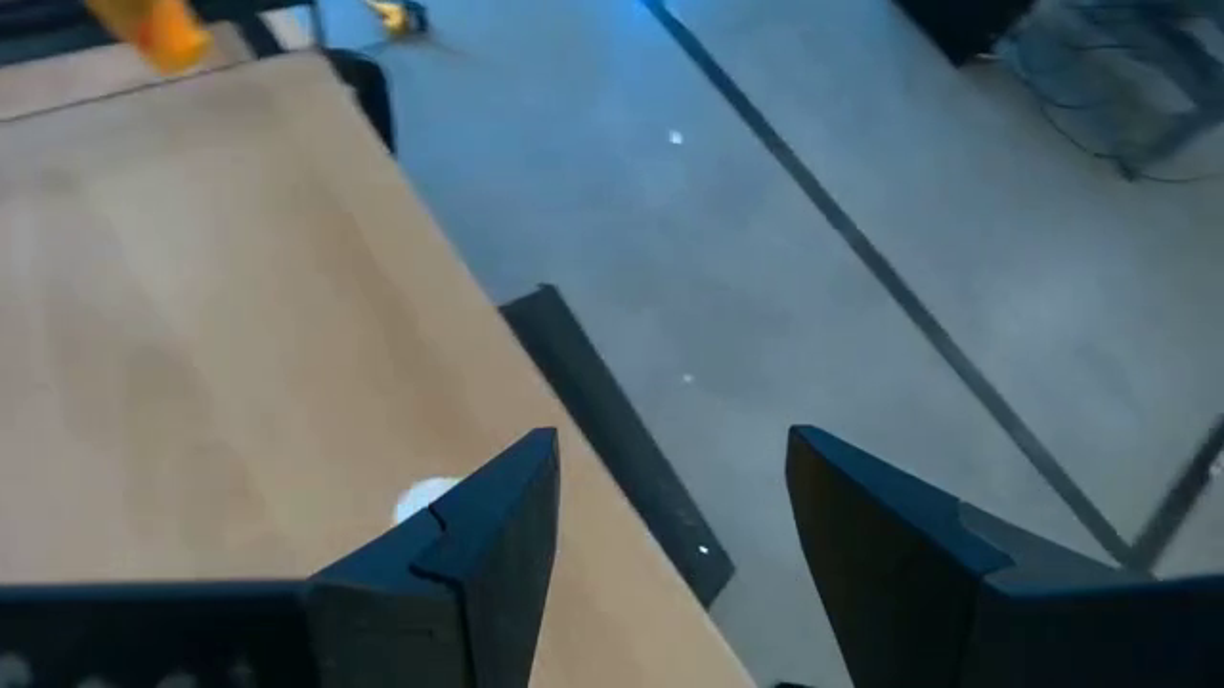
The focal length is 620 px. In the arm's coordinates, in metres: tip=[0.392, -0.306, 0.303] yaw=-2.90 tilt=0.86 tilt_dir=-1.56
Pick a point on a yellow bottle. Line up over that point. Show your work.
Yellow bottle: at (180, 44)
Spot straight below the gripper: (546, 565)
Gap right in the picture: about -0.169 m
Gap up in the picture: about 0.185 m
Picture right, in the arm's axes = (cos(yaw), sin(yaw)) = (cos(-2.90), sin(-2.90)) = (-0.971, -0.239)
Picture up, in the arm's axes = (-sin(yaw), cos(yaw)) = (0.239, -0.971)
Move = gap right * picture right + gap up * picture up = -0.169 * (-0.971, -0.239) + 0.185 * (0.239, -0.971) = (0.208, -0.139) m
Goal = tip + move = (0.392, -0.306) + (0.208, -0.139) = (0.600, -0.445) m
Length of the move = sqrt(0.208^2 + (-0.139)^2) = 0.250 m
Already lined up (within 0.02 m)? 0.250 >= 0.02, so no
